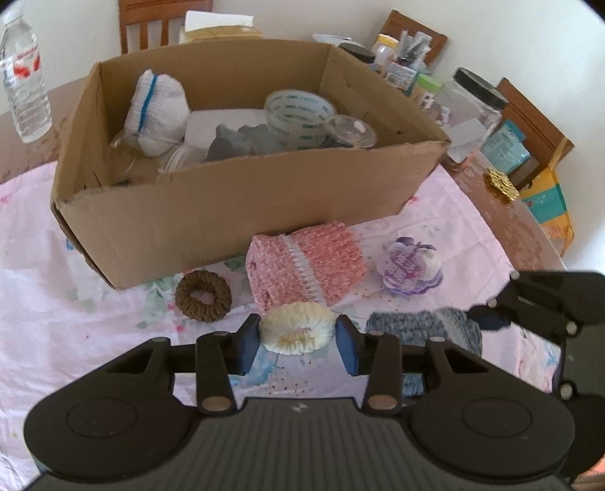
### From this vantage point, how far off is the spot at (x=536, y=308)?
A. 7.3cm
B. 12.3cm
B

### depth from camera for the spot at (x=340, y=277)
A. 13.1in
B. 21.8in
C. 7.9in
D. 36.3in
C

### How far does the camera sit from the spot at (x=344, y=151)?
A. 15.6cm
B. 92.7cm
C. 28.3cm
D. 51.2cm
A

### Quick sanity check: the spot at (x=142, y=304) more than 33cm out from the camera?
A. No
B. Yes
A

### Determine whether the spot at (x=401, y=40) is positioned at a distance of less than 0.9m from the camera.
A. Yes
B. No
A

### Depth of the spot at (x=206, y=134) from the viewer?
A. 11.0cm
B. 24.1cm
B

